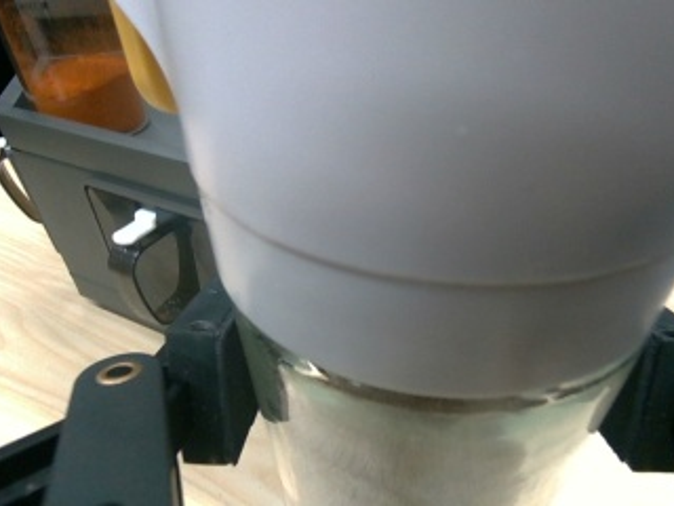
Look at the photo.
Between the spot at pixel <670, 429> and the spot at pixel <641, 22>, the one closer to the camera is the spot at pixel <641, 22>.
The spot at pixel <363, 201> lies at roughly 4.4 cm from the camera.
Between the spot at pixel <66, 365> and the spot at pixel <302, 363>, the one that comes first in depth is the spot at pixel <302, 363>.
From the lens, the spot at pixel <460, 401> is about 5.9 cm away.
